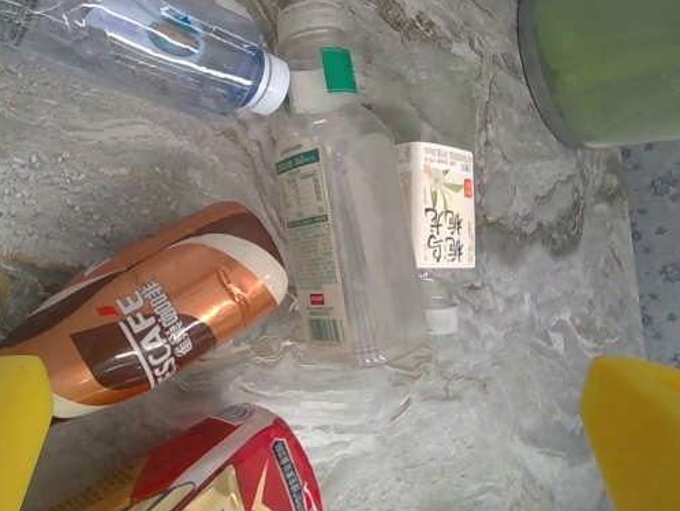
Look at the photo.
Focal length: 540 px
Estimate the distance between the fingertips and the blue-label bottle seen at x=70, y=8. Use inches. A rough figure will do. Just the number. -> 7
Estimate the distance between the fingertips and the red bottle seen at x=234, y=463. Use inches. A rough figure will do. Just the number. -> 6
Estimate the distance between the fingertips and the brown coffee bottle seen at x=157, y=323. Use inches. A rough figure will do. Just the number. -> 5
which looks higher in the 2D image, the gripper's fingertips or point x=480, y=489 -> the gripper's fingertips
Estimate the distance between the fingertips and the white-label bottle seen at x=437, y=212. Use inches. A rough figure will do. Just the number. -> 10
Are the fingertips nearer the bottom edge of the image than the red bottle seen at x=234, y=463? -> no
